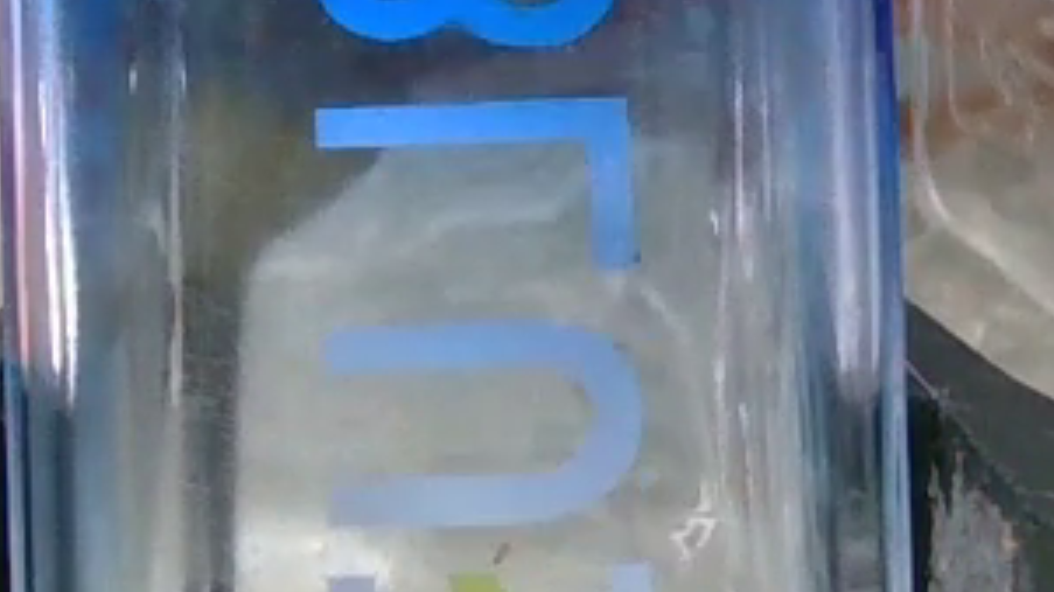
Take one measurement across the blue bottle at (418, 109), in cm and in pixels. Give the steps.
Actual size: about 5.7 cm
Opposite edges: (3, 119), (889, 98)
Apparent size = sqrt((889 - 3)^2 + (119 - 98)^2) = 886 px
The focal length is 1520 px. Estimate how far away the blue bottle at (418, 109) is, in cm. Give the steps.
Depth = focal length * actual size / apparent size = 1520 * 5.7 / 886 = 9.8 cm
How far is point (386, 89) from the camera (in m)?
0.097
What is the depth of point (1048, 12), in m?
0.218
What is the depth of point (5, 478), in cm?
9.9
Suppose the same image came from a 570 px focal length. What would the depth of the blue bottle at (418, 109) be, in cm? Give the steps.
Depth = focal length * actual size / apparent size = 570 * 5.7 / 886 = 3.7 cm
